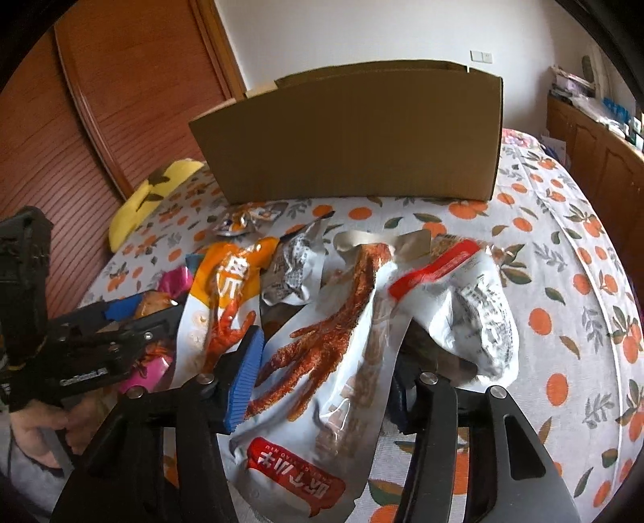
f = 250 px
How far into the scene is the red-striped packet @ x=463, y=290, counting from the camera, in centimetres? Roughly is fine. 9 centimetres
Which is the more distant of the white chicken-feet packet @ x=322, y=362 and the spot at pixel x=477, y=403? The white chicken-feet packet @ x=322, y=362
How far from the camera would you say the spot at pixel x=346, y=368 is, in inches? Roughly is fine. 4 inches
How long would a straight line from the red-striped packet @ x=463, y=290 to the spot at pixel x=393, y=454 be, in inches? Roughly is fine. 3 inches
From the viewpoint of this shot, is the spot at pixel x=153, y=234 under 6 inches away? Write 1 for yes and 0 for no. 0
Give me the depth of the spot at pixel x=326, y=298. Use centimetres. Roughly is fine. 13 centimetres
